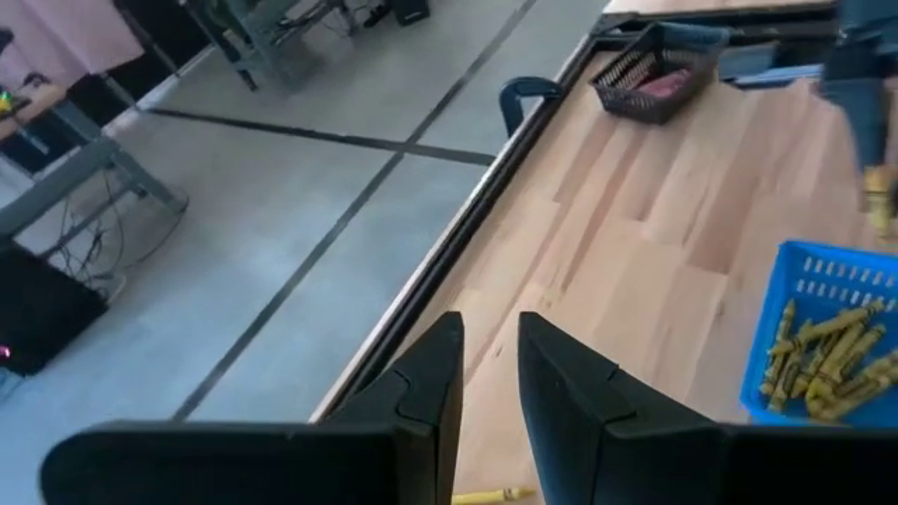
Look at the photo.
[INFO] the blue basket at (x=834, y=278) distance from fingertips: 38.5 centimetres.
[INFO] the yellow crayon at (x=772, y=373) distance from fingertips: 34.5 centimetres.
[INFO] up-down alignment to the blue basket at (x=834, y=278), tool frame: 8.3 centimetres down.
